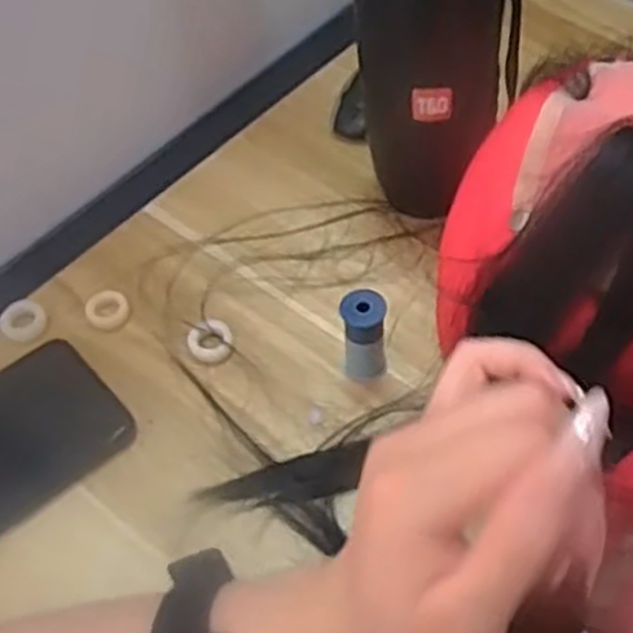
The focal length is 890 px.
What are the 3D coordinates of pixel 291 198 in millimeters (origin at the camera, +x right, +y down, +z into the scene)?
(-14, -70, 536)

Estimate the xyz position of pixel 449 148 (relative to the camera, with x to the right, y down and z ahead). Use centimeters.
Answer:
(7.4, -9.2, 48.8)

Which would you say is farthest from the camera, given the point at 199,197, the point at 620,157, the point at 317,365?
the point at 199,197

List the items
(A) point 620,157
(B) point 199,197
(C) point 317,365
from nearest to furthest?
1. (A) point 620,157
2. (C) point 317,365
3. (B) point 199,197

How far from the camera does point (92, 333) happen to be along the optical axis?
1.587 ft

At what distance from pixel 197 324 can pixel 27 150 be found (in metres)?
0.12

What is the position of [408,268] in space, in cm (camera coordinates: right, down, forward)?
(5.3, -2.7, 50.2)

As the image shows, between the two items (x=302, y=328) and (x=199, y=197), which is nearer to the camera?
(x=302, y=328)

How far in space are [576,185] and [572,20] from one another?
0.863 feet

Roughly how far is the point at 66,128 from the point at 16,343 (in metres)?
0.12

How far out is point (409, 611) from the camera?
0.25 meters

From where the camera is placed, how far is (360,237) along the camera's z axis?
514mm

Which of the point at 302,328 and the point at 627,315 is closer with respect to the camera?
the point at 627,315

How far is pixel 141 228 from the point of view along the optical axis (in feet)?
1.74

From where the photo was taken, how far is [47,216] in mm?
521

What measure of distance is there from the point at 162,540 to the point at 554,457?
0.757 ft

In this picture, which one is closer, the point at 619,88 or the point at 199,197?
the point at 619,88

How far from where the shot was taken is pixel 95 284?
50.5 cm

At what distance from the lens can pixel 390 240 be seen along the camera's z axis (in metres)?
0.51

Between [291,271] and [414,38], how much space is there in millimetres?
142

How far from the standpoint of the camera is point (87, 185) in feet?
1.76

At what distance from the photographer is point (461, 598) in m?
0.24

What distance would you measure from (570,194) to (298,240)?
0.621 feet
